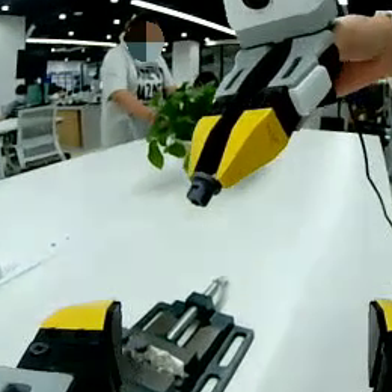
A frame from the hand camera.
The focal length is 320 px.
**What distance separates the leafy plant at pixel (184,119) from the camera? Measure in cm.**
Approx. 82.2 cm.

**How far into the scene is point (353,192), counting from the camera? Measure in cm.**
Approx. 80.8 cm.

**Check the photo: how much farther is point (14,342) than point (133,362)? Measure in cm.**
Approx. 5.8 cm.

